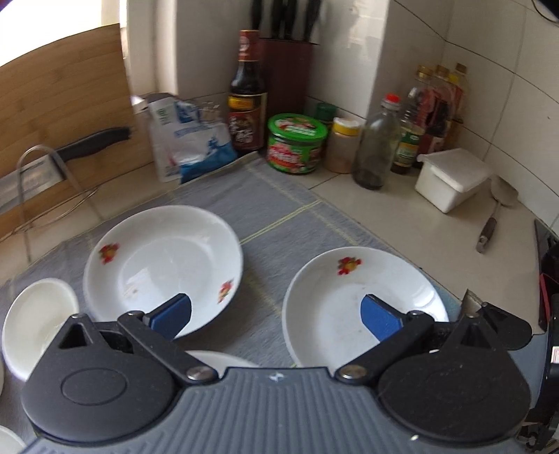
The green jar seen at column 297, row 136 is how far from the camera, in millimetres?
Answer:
The camera is 422 millimetres from the green jar seen at column 297, row 136.
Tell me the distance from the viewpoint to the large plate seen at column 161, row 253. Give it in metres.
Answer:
0.308 metres, roughly.
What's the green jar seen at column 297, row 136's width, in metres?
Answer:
Somewhere near 0.094 metres.
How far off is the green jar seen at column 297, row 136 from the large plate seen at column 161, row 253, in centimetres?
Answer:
They're about 28.7 centimetres apart.
